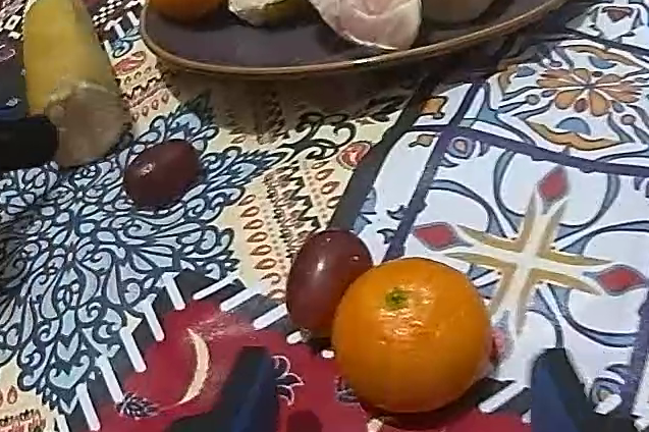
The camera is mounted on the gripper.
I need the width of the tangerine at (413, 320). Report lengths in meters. 0.033 meters
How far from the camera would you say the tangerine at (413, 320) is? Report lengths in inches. 4.9 inches
